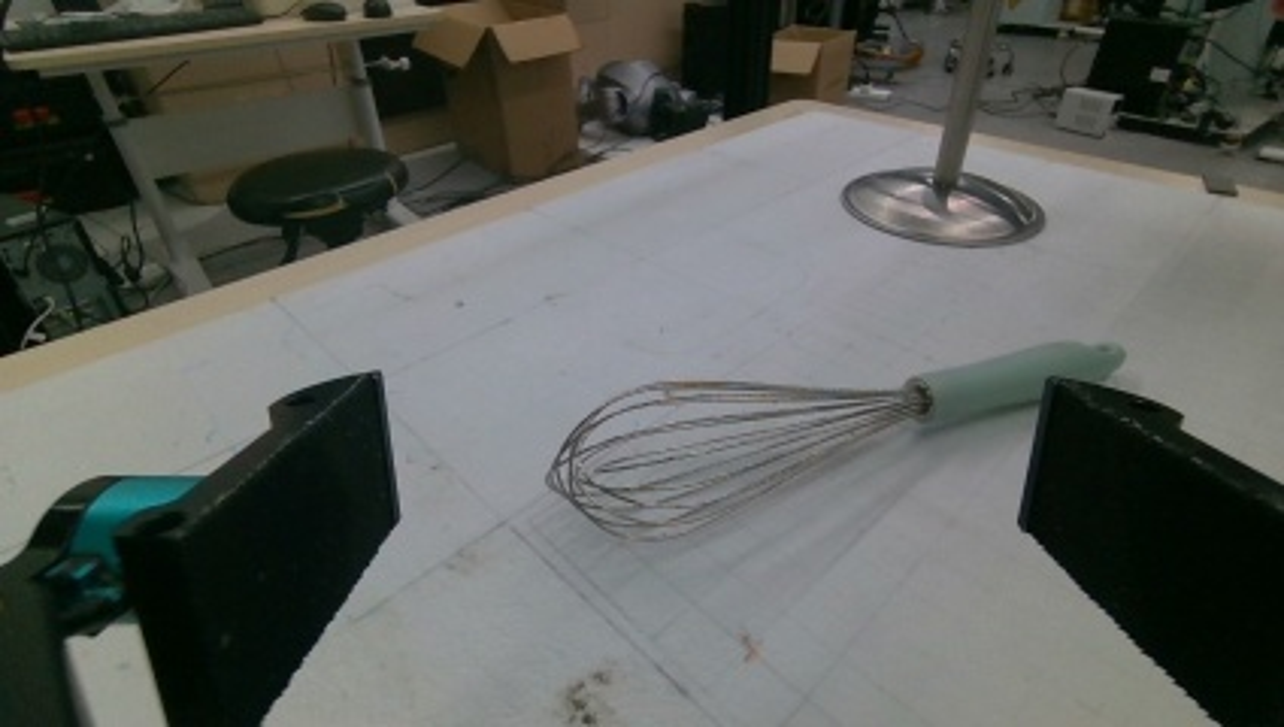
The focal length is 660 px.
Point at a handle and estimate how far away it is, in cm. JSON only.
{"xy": [970, 389], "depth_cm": 29.5}
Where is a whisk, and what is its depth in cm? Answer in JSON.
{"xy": [688, 446], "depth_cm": 30.2}
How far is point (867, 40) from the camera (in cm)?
358.8
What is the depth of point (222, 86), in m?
1.858
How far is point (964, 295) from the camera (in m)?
0.405
